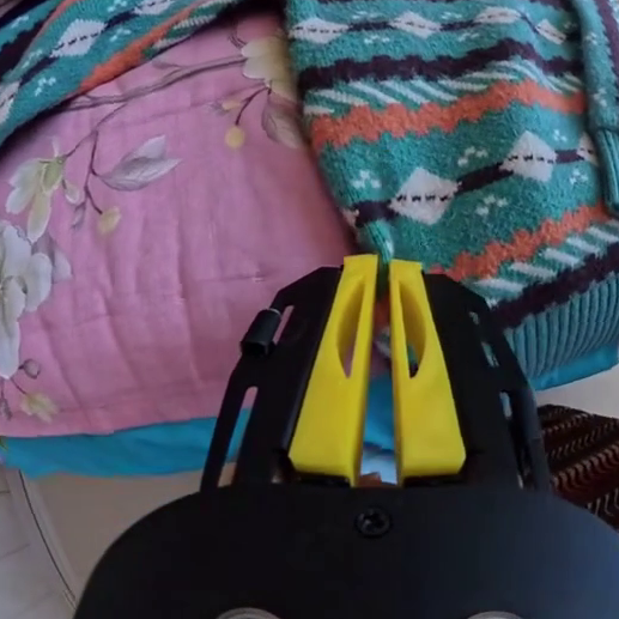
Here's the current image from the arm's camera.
**Question:** I'm wondering how far the spot at [386, 246] is from the spot at [356, 25]. Give it in centimetres.
**Answer:** Roughly 16.8 cm

**Question:** I'm wondering how far the spot at [471, 132] is from the spot at [495, 149]. Give it in centimetres.
**Answer:** Roughly 1.9 cm

**Question:** I'm wondering how far the spot at [386, 242] is from the spot at [440, 478]. Give it in centimetres.
**Answer:** Roughly 13.0 cm

**Question:** what depth is the spot at [386, 242] at
Give it in centimetres.
**Answer:** Roughly 17.0 cm

**Question:** Along the viewing direction, how far away is the spot at [187, 305]? Give it in centimetres.
**Answer:** Roughly 19.8 cm

**Question:** Along the viewing direction, how far away is the spot at [356, 25]? Give it in centimetres.
**Answer:** Roughly 18.3 cm

